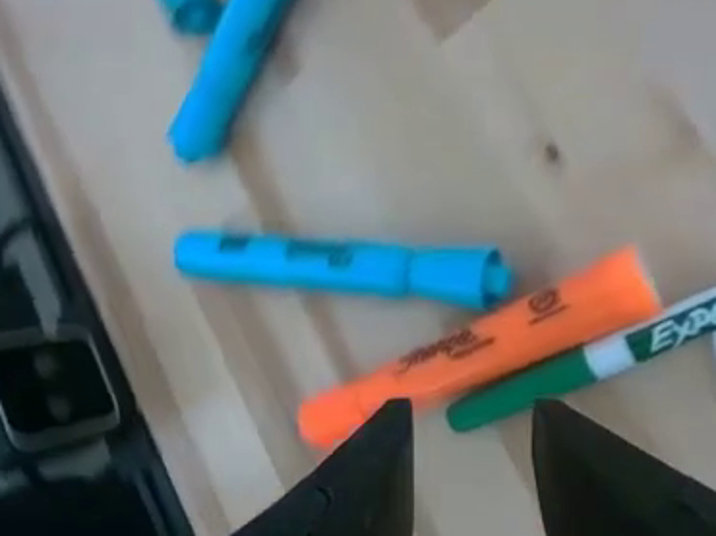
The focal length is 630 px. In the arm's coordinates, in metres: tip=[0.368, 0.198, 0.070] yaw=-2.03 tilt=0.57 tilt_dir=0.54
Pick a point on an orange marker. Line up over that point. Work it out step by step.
Orange marker: at (606, 298)
Where the gripper would land: (573, 367)
Error right in the image ~ 0.009 m
Error up in the image ~ 0.019 m
Image right, in the arm's axes = (cos(yaw), sin(yaw)) = (cos(-2.03), sin(-2.03)) = (-0.443, -0.896)
Image up, in the arm's axes = (-sin(yaw), cos(yaw)) = (0.896, -0.443)
Move = error right * image right + error up * image up = 0.009 * (-0.443, -0.896) + 0.019 * (0.896, -0.443) = (0.013, -0.016) m
Target = tip + move = (0.368, 0.198) + (0.013, -0.016) = (0.381, 0.182) m
Distance to move = sqrt(0.013**2 + (-0.016)**2) = 0.021 m
Already lined up (within 0.02 m)? 0.021 >= 0.02, so no
